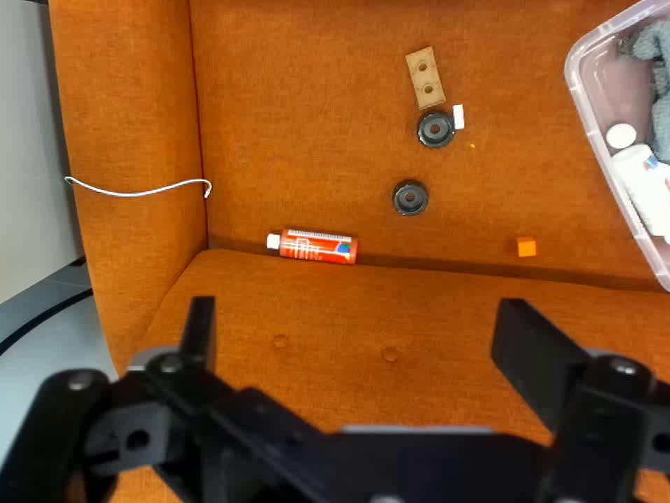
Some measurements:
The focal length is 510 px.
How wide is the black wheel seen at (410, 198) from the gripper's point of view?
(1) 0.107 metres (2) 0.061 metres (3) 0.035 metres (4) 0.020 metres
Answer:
2
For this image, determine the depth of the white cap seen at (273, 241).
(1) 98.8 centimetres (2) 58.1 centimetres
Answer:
1
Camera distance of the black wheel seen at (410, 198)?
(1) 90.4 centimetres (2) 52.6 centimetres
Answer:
1
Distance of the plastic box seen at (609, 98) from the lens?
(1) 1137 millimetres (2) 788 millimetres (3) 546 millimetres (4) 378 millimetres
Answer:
2
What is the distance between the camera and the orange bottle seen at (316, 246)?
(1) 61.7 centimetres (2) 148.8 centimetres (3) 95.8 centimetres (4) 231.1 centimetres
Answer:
3
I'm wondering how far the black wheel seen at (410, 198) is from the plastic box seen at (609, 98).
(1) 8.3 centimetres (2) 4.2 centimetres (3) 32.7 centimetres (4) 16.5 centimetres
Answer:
3
